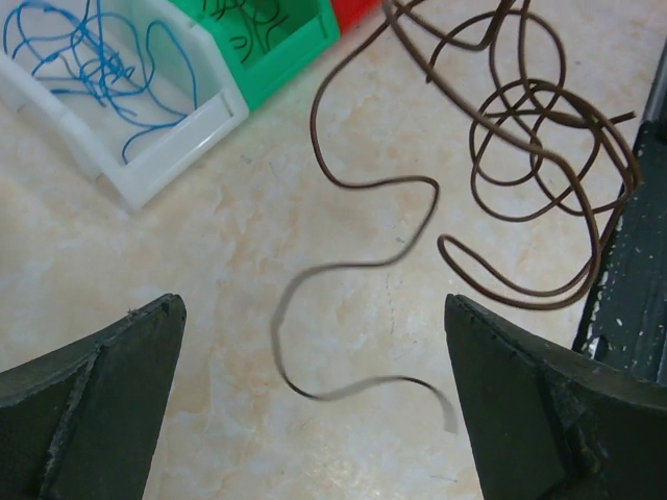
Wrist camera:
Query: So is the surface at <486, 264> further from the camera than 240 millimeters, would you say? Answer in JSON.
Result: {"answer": true}
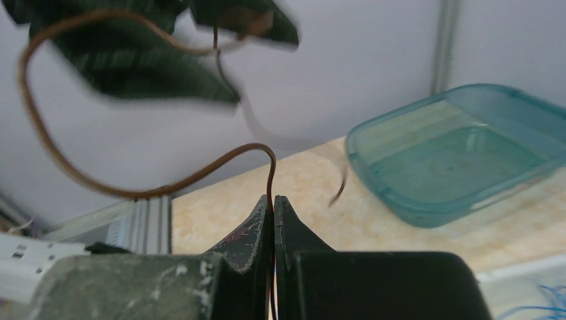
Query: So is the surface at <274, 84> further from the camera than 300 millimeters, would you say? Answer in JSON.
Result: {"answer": true}
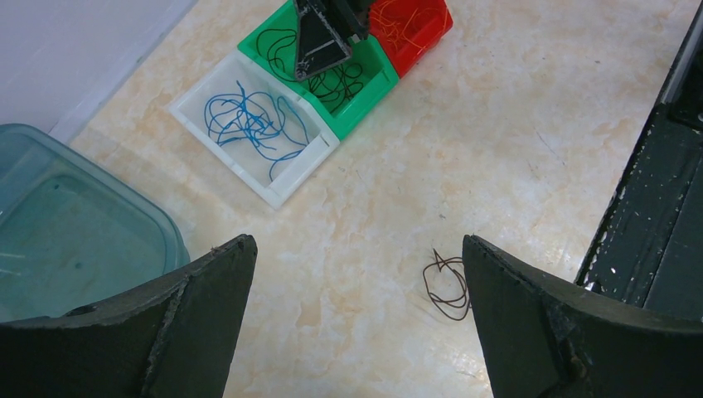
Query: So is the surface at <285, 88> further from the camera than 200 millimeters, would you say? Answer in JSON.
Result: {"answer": true}
